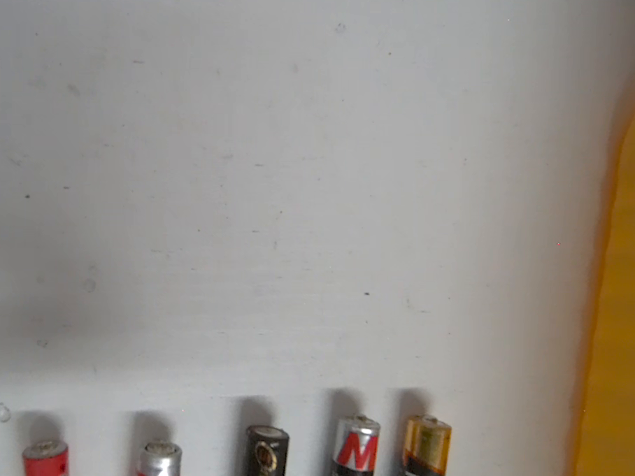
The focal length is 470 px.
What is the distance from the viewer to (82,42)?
0.14m

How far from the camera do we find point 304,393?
0.531 feet

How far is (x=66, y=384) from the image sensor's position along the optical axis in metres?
0.13

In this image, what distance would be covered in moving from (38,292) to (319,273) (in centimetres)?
9.2

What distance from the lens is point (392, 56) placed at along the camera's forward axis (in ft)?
0.60

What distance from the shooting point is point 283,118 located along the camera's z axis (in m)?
0.16

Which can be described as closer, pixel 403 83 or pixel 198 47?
pixel 198 47

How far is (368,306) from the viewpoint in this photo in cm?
17.4

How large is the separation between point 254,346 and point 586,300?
0.13 meters

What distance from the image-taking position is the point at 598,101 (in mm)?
221

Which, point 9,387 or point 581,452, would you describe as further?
point 581,452

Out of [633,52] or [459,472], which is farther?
[633,52]

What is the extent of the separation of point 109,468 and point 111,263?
0.06 m

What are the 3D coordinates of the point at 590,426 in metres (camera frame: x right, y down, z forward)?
(0.098, 0.068, 0.204)

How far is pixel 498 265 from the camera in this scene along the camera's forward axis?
19.9 cm

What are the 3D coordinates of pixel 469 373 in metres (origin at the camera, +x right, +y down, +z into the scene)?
(0.053, 0.048, 0.191)

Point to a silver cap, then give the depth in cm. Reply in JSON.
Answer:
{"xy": [161, 461], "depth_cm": 12.8}

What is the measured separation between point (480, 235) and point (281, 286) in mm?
78
